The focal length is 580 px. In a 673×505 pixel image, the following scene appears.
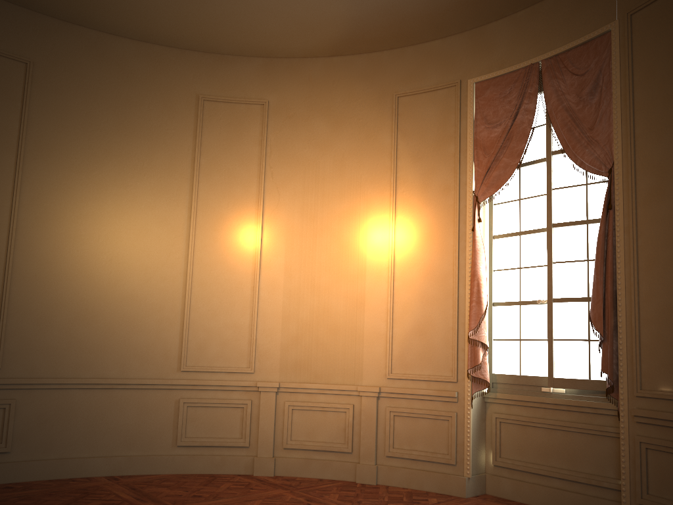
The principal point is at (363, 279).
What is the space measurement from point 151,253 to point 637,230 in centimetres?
433

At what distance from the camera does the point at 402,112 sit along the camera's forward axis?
5781 mm

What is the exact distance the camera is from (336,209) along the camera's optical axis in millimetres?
5877

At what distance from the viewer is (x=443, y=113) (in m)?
5.57

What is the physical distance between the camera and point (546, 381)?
4830 millimetres

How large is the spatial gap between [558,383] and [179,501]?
314cm

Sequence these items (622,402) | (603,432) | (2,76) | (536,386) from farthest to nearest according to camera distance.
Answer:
(2,76), (536,386), (603,432), (622,402)

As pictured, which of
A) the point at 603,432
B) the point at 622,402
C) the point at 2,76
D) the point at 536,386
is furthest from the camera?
the point at 2,76

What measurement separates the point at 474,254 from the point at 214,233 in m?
2.62

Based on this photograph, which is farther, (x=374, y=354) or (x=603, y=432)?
(x=374, y=354)

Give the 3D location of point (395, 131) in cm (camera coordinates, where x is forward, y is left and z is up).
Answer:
(577, -32, 146)

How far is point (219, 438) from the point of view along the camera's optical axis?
5.65 metres

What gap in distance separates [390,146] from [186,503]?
12.1 ft

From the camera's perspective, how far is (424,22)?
5419 mm

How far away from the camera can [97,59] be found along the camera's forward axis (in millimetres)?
5708

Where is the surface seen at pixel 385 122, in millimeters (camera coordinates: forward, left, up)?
(5840, -221, 1570)

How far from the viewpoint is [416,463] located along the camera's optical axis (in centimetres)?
528

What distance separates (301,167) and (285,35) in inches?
50.3

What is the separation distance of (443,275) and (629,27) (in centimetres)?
244

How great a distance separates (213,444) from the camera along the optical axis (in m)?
5.63

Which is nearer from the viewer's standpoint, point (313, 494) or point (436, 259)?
point (313, 494)

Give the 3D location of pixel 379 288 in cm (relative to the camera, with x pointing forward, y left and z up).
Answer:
(564, -16, -9)
